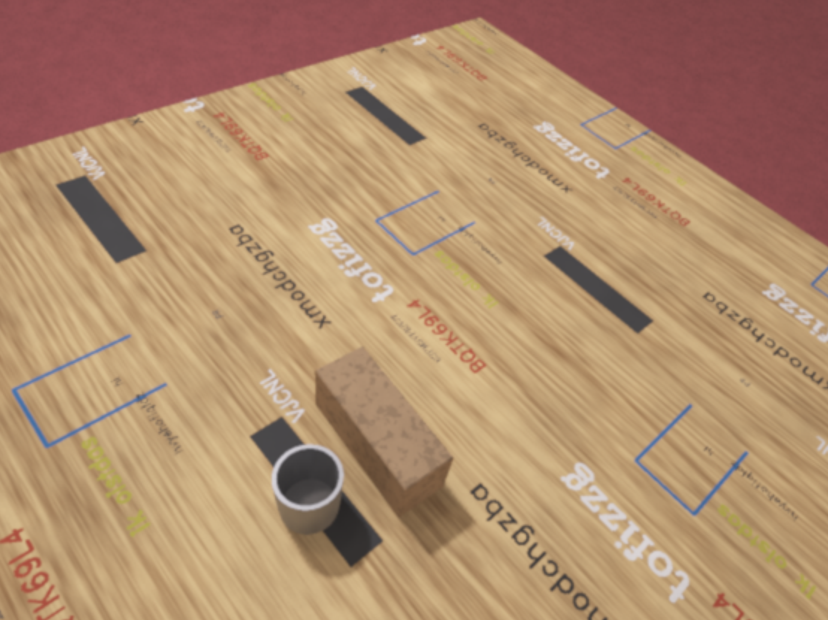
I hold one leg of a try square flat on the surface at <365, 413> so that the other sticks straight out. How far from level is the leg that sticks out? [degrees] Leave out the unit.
90

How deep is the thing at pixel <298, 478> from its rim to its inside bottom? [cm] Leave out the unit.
3.2

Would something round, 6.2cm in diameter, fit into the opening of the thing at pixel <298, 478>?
no

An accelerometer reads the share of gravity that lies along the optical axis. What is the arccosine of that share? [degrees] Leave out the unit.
40

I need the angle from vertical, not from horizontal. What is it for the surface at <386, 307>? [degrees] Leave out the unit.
90

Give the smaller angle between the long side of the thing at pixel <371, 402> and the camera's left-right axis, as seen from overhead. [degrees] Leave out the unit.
54

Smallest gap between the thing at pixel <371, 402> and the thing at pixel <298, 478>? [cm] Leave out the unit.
1.7

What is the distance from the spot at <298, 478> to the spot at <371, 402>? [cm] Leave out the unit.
5.5

